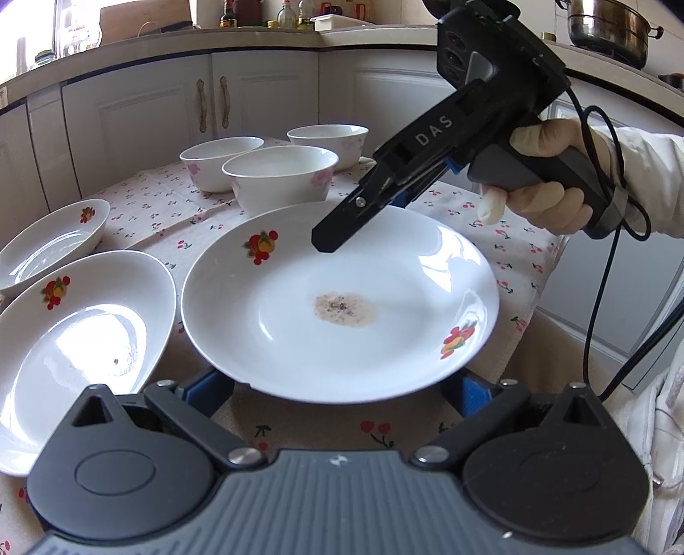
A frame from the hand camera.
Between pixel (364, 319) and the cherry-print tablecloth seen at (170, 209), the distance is 28.5 cm.
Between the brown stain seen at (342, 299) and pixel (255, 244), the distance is 7.2 cm.
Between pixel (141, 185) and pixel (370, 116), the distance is 67.2 cm.
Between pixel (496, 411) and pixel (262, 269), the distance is 16.9 cm.
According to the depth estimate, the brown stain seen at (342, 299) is 19.5 cm from the camera.
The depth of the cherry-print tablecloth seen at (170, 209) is 33.5 cm.
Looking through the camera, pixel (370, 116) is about 83.4 cm away.
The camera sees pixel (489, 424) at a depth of 7.0 cm.
